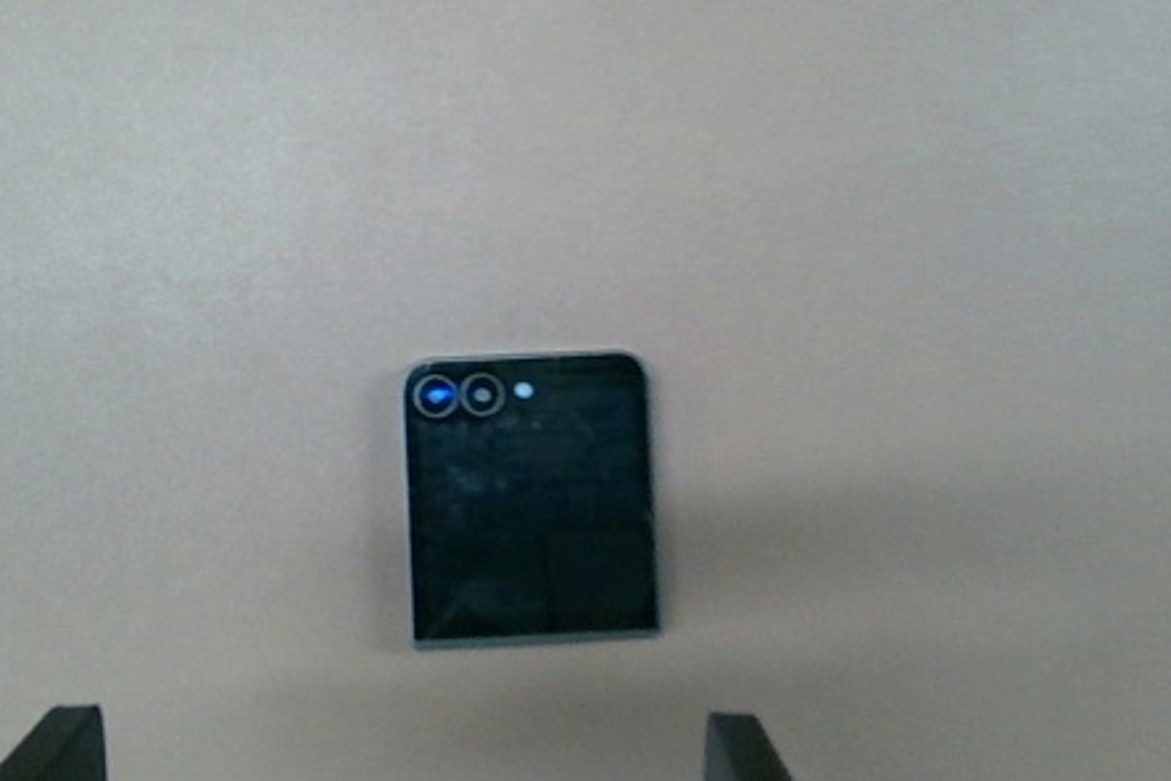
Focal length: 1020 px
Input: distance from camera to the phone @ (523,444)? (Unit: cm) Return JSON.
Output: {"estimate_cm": 29.6}
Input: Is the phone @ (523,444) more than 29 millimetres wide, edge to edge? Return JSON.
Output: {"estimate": true}
